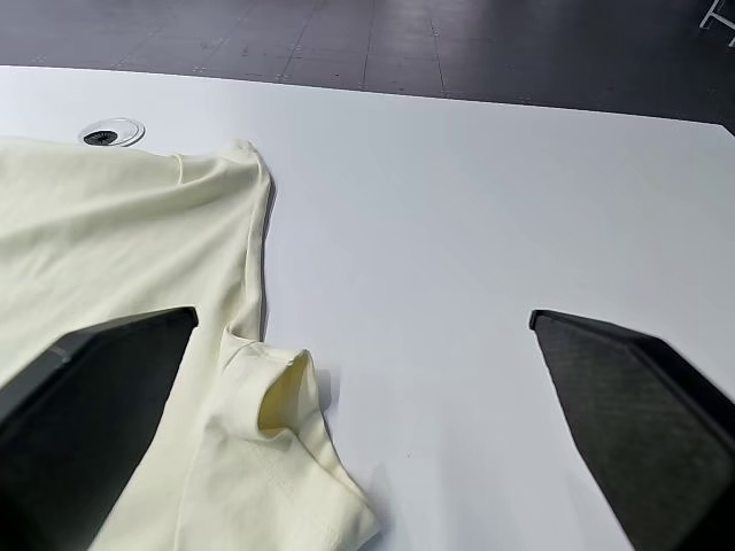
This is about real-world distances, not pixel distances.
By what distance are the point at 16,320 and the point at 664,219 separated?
50.6 cm

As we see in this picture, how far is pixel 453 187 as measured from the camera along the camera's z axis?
32.6 centimetres

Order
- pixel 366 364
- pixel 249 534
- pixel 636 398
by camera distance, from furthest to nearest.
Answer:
1. pixel 366 364
2. pixel 249 534
3. pixel 636 398

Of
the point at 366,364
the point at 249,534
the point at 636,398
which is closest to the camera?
the point at 636,398

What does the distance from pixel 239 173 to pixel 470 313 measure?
23.2cm

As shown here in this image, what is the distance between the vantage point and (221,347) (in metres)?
0.210

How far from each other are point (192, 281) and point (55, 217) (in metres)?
0.134

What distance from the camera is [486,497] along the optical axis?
172 mm

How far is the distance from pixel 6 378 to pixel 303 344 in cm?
16.4

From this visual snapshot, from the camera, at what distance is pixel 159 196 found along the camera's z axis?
28.6cm

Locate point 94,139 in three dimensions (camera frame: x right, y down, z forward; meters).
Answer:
(-0.262, -0.150, 0.334)

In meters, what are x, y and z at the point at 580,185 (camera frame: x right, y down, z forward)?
(0.209, -0.108, 0.342)

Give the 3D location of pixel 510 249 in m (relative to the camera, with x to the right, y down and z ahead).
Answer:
(0.115, -0.037, 0.281)

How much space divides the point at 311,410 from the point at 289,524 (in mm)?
52

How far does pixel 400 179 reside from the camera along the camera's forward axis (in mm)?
327

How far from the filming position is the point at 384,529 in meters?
0.161

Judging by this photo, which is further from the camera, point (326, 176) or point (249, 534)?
point (326, 176)

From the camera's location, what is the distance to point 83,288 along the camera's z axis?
9.06 inches

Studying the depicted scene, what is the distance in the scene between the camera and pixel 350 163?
33.7 centimetres

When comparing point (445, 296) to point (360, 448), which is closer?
point (360, 448)

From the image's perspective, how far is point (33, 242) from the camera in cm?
25.1

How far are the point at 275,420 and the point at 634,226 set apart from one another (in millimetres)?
336

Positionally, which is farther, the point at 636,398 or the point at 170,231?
the point at 170,231
